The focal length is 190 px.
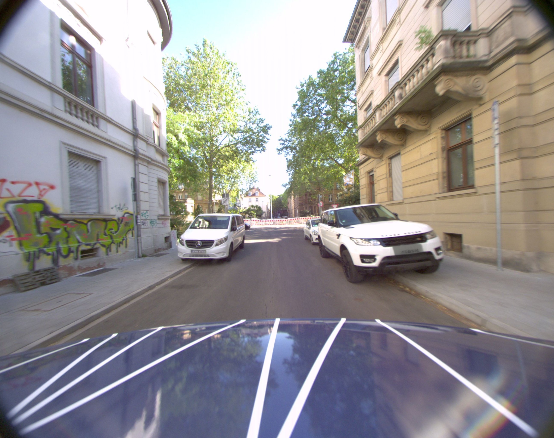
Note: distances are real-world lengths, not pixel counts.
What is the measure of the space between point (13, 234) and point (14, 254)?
444 mm

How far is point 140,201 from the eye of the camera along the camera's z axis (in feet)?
27.3

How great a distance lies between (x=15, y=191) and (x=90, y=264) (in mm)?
2616

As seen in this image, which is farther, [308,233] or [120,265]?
[308,233]

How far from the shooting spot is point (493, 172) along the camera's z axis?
15.2 feet

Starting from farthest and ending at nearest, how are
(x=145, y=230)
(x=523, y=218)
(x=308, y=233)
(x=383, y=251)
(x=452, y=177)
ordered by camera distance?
(x=308, y=233)
(x=145, y=230)
(x=452, y=177)
(x=523, y=218)
(x=383, y=251)

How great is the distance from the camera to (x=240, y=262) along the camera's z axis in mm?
7714

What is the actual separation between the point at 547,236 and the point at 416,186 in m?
3.68

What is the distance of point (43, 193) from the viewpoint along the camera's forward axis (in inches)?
197

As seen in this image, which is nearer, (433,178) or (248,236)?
(433,178)

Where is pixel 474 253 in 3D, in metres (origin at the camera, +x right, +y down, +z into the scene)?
(5.06, 0.84, 5.01)

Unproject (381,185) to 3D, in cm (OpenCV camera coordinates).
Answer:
(516, -179, 968)

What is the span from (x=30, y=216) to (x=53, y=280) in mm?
1681

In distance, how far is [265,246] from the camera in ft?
38.0

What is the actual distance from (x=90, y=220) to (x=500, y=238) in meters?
11.0

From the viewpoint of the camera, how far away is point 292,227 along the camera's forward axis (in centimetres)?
2780

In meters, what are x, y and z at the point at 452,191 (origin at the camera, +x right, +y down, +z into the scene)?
(5.42, -0.93, 6.04)

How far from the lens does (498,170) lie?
4215 millimetres

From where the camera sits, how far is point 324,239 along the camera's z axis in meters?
6.14

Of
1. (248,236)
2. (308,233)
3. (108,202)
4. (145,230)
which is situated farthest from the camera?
(248,236)

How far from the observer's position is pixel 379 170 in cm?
982

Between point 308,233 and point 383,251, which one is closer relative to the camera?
point 383,251

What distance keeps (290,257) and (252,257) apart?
5.47 ft
